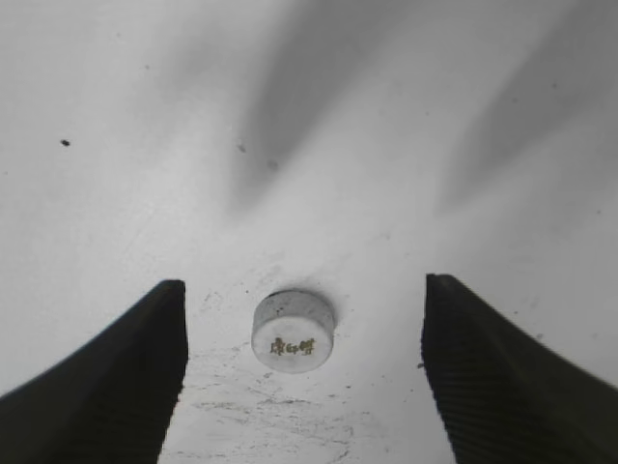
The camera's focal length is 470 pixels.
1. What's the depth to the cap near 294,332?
Approximately 16.3 cm.
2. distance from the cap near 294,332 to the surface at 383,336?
Somewhere around 3.7 cm.
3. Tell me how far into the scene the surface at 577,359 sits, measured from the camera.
Somewhere near 18.0 cm.
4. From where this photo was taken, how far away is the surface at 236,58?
It's 12.7 cm away.
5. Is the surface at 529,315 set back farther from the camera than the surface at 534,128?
Yes.
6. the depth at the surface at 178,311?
About 11.2 cm.
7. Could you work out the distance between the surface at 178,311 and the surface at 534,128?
About 10.7 cm, straight-line.
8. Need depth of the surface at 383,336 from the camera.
It's roughly 17.9 cm from the lens.
